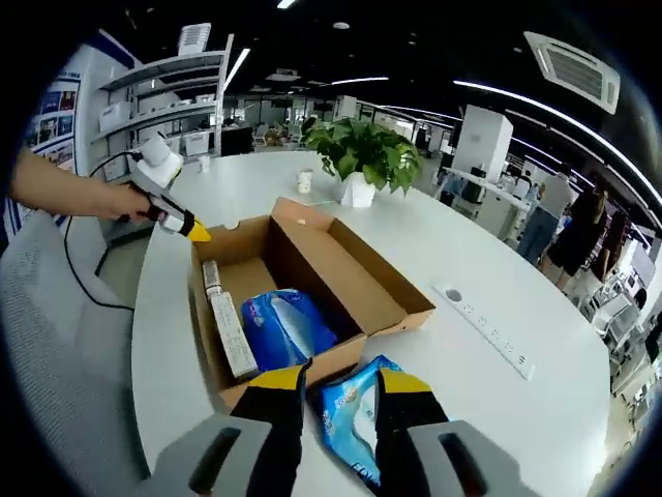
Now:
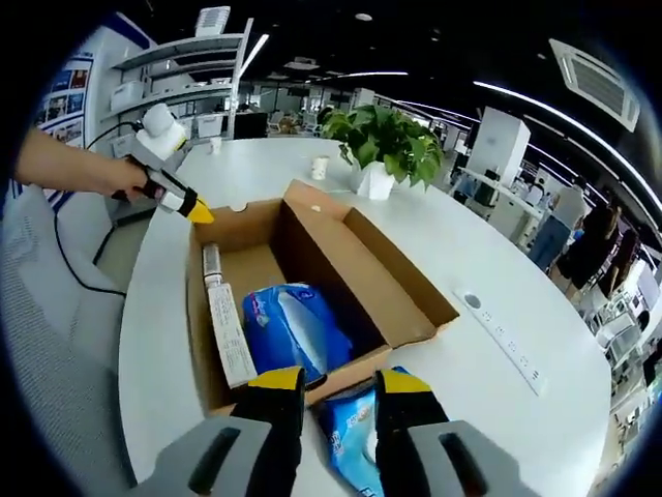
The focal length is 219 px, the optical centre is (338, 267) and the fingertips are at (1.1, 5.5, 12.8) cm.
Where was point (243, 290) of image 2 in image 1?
[241, 297]
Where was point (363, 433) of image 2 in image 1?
[351, 412]
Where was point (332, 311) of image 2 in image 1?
[317, 310]
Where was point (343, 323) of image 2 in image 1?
[328, 319]
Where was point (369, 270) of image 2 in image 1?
[351, 274]
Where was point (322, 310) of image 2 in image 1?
[308, 309]
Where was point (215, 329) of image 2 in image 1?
[219, 329]
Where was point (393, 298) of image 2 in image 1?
[373, 296]
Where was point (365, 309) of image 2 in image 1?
[344, 306]
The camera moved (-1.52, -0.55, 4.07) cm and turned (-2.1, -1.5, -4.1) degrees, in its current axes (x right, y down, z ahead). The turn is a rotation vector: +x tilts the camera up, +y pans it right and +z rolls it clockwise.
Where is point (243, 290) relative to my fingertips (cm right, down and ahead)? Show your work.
Same point in image 1: (241, 297)
Lens distortion: small
With the camera's turn undone = (241, 297) rotated by (2.1, 1.5, 4.1) degrees = (247, 282)
Parallax in y = 282 - 290 = -8 px, too small to triangulate
Depth by eye: about 29.6 cm
Right of the camera: about -13.7 cm
Down from the camera: about 3.4 cm
From the fingertips = (right, down, depth) - fingertips = (-13.7, 3.4, 29.6) - (1.1, 5.5, 12.8) = (-14.8, -2.1, 16.8) cm
Between the fingers? no
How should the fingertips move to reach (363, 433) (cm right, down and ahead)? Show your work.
Same point in image 1: (351, 412)
Lens distortion: too large to triangulate
Depth by eye: about 15.6 cm
Right of the camera: about 2.3 cm
Down from the camera: about 15.1 cm
From the fingertips = (right, down, depth) - fingertips = (2.3, 15.1, 15.6) - (1.1, 5.5, 12.8) = (1.2, 9.6, 2.8) cm
Between the fingers? no
